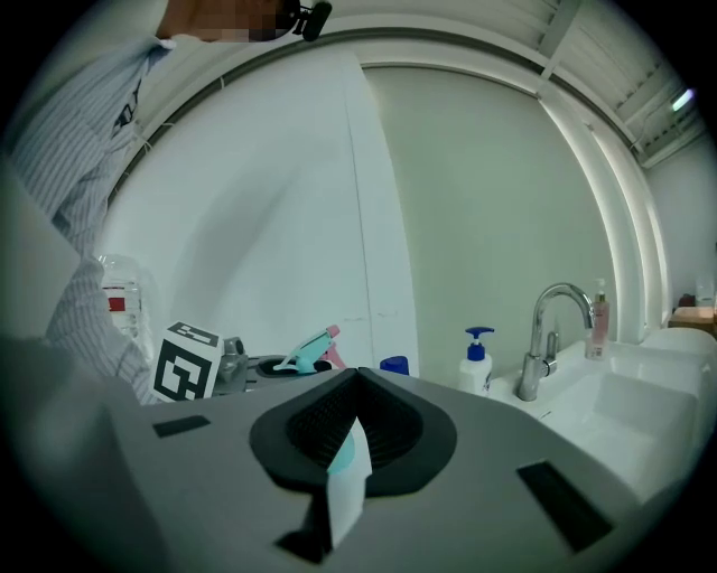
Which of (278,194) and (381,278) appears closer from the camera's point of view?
(381,278)

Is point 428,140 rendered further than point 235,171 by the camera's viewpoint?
Yes

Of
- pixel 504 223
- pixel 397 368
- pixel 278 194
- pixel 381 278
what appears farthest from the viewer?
pixel 504 223

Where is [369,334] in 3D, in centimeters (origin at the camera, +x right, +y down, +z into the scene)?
(2.3, 10.2, 34.6)

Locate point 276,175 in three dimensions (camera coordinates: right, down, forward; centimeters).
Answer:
(-23.6, -32.0, 40.9)

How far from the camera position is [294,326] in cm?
36.8

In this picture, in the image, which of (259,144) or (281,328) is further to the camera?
(259,144)

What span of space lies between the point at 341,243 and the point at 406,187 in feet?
1.30

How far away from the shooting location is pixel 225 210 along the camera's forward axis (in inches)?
16.75

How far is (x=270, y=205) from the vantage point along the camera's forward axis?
1.318 feet

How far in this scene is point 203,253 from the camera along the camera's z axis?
0.43 m

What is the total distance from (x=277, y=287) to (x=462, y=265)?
574mm

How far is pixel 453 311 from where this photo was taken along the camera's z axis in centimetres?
52.0

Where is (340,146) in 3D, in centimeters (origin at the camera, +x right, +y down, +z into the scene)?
(-5.0, -39.1, 39.2)

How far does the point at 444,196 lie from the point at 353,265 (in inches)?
18.87

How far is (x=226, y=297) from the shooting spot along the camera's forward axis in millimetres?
400

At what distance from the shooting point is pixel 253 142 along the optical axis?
44.2 cm

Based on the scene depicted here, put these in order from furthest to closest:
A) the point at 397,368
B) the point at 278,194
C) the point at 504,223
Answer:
the point at 504,223 → the point at 278,194 → the point at 397,368

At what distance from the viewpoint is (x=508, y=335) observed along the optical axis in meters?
0.49

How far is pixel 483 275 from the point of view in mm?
518

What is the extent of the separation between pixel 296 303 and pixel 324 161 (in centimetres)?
38.1

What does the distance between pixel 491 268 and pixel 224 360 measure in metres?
0.74

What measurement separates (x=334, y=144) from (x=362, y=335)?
0.51 metres
